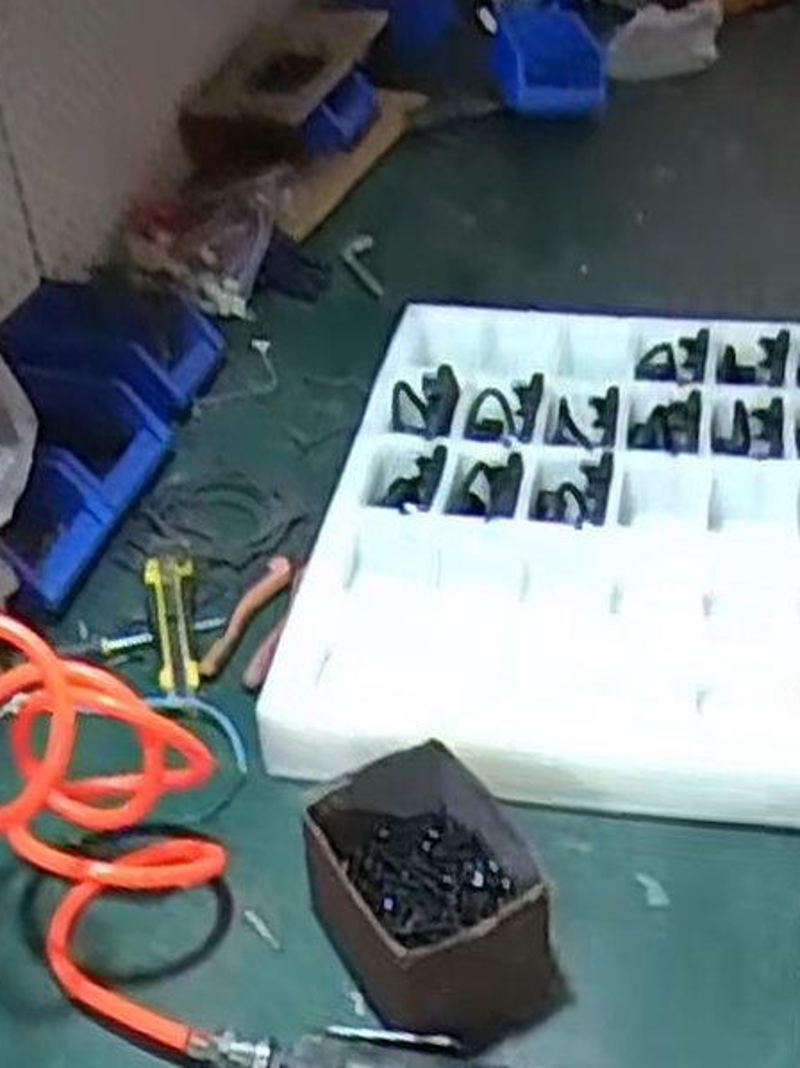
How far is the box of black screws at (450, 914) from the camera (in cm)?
84.1
